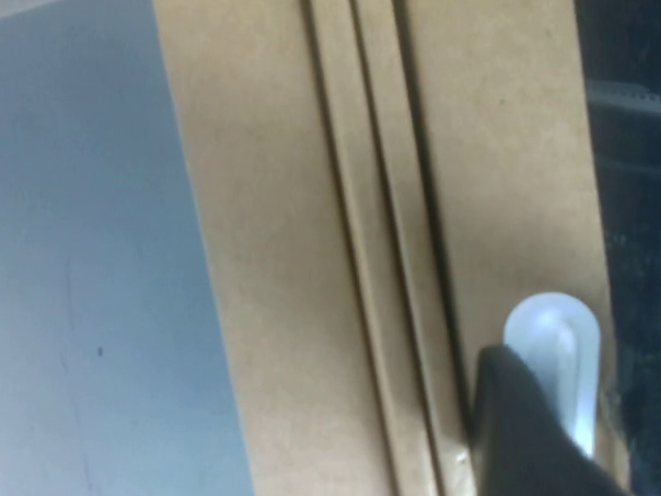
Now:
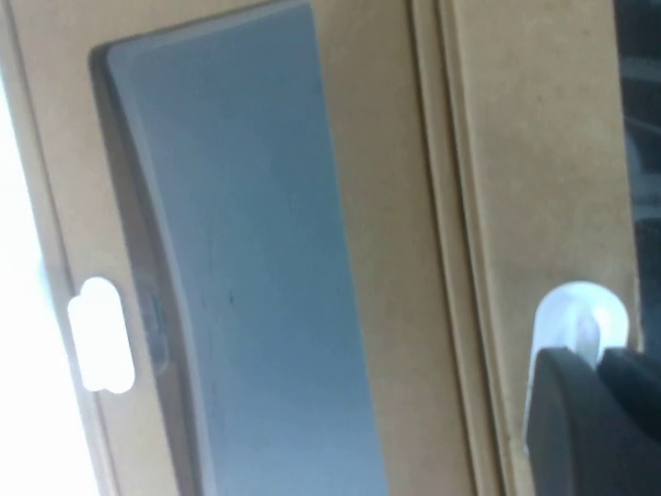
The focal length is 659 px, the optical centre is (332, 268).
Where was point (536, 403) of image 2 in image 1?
on the gripper
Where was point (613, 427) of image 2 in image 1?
on the gripper
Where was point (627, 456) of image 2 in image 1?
on the gripper
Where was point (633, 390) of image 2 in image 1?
on the gripper
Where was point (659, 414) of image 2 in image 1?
on the gripper
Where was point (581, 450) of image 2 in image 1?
on the gripper
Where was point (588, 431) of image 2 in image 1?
on the gripper
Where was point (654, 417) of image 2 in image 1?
on the gripper
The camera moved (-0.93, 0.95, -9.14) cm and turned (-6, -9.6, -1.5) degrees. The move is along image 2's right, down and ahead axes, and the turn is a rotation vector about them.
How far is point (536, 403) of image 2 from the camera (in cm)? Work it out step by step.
Match in image 1: it moves with the camera, so can't triangulate
Estimated depth ≈ 11.5 cm
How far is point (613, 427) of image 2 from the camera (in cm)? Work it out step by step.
Match in image 1: it moves with the camera, so can't triangulate
Estimated depth ≈ 8.5 cm
